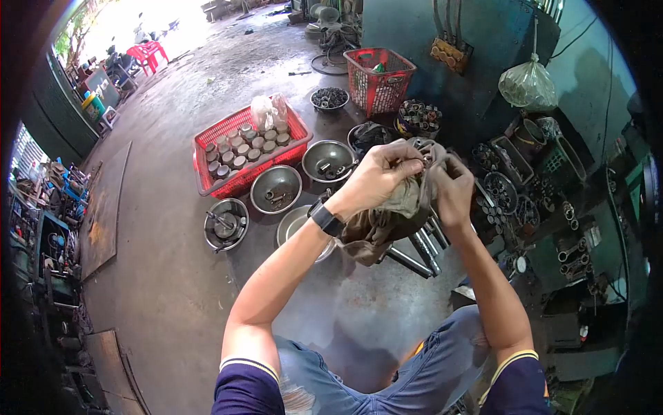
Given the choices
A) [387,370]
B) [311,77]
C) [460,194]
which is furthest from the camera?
[311,77]

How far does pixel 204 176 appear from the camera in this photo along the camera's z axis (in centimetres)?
73.5

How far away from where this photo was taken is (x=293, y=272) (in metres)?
0.271

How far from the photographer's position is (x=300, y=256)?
0.881 feet

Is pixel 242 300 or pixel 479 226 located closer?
pixel 242 300

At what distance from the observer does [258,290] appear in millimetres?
258

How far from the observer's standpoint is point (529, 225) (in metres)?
0.569

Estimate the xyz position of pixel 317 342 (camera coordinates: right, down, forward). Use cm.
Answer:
(-5.2, 42.3, 57.5)

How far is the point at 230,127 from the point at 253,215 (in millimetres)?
452

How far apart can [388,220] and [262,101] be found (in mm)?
720

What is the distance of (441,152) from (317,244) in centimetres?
20.9

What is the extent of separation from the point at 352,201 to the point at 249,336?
0.747 feet

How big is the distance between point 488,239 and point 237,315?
840 millimetres

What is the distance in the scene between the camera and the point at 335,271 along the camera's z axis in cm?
67.6

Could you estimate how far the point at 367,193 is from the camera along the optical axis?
0.838 feet

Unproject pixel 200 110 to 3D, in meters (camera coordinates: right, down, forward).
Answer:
(-0.860, -0.634, 1.063)

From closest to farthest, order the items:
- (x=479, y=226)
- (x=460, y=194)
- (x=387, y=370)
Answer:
(x=460, y=194) < (x=387, y=370) < (x=479, y=226)

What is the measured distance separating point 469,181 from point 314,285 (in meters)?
0.559

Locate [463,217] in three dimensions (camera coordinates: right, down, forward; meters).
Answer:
(0.176, 0.012, 0.249)

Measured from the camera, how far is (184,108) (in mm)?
1095

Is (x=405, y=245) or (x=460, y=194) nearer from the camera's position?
(x=460, y=194)

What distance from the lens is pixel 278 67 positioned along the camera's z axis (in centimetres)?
121.5
